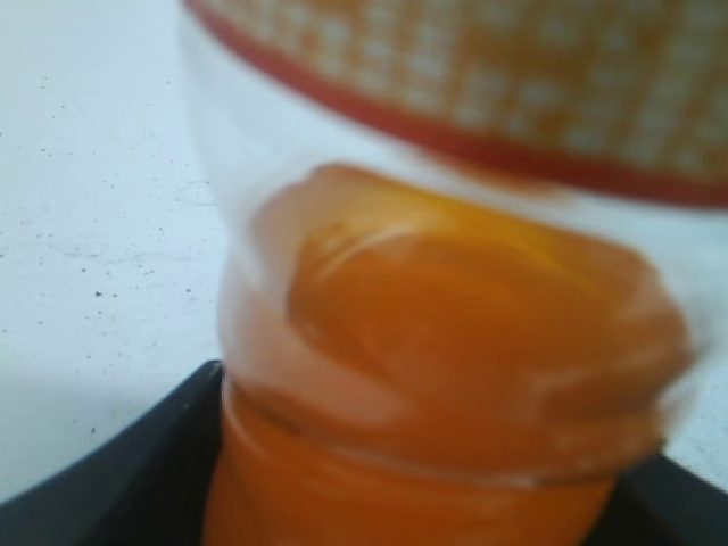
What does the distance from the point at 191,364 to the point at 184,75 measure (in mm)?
212

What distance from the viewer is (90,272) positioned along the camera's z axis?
21.1 centimetres

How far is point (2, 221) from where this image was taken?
0.725 ft

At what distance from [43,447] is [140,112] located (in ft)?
0.64

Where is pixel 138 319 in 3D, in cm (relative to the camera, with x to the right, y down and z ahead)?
(-8.1, 2.2, 19.9)

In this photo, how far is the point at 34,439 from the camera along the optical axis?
161 mm

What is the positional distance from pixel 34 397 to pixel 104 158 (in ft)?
0.43

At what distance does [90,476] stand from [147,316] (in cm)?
13.3

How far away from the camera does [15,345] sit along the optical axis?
182 millimetres

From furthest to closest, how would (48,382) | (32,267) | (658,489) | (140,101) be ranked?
(140,101) → (32,267) → (48,382) → (658,489)

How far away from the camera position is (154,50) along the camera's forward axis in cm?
35.2

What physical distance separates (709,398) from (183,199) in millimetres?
223

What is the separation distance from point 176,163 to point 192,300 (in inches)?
3.63

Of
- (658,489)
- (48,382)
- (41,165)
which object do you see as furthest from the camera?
(41,165)

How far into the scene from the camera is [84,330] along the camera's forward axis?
7.54 inches

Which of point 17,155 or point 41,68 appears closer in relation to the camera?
point 17,155

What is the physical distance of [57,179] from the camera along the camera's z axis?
0.24 meters

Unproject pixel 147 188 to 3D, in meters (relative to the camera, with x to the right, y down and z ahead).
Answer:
(-0.099, -0.031, 0.253)

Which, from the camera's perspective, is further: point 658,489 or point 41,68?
point 41,68

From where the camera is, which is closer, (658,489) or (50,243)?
(658,489)

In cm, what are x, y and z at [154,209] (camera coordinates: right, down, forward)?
(-9.3, -2.1, 24.4)

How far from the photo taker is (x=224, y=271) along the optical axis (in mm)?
225

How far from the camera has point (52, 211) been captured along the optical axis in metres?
0.23
